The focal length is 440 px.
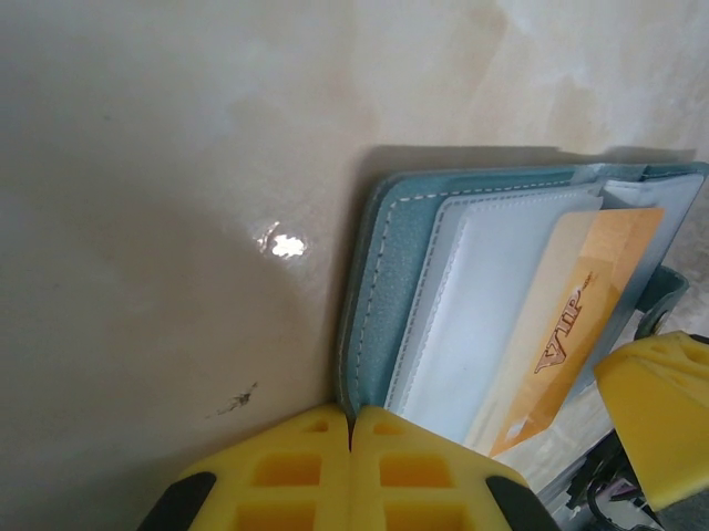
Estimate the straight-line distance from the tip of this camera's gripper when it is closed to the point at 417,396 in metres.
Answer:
0.02

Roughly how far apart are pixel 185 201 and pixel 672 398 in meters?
0.14

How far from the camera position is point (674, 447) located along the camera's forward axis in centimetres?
12.3

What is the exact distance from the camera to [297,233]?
0.06m

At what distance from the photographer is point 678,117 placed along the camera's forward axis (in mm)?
132

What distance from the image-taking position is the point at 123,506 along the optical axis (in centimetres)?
6.8

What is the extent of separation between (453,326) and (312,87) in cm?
5.7

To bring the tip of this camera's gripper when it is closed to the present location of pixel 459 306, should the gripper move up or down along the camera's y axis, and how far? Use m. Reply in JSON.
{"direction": "up", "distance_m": 0.027}

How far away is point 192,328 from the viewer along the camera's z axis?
60 millimetres

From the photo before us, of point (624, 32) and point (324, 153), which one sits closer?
point (324, 153)

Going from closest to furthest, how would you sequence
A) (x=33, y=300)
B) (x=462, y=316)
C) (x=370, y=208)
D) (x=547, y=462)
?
(x=33, y=300) < (x=370, y=208) < (x=462, y=316) < (x=547, y=462)

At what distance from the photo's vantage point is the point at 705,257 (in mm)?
250

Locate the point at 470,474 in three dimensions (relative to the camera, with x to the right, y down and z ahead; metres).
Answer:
(0.018, 0.030, 0.063)

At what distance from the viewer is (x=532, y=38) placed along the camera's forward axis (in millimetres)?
75

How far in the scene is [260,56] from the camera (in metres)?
0.05

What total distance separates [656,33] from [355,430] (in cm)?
11.2

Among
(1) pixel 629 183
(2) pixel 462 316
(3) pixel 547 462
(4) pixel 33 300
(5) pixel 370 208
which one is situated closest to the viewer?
(4) pixel 33 300

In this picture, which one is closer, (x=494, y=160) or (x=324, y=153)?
(x=324, y=153)

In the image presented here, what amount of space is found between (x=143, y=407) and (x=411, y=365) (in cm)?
5.0

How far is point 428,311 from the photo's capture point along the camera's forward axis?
3.28 inches

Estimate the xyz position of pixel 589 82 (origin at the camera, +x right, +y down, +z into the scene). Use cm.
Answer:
(5.2, -4.0, 9.3)

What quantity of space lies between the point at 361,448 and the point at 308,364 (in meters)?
0.02

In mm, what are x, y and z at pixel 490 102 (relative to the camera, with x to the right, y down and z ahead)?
(25, -29, 76)

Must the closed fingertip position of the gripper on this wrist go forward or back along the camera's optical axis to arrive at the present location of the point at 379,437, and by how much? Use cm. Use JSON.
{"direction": "back", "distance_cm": 1.9}

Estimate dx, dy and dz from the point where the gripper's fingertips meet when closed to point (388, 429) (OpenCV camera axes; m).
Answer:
(0.007, -0.005, -0.014)

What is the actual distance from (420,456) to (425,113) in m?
0.06
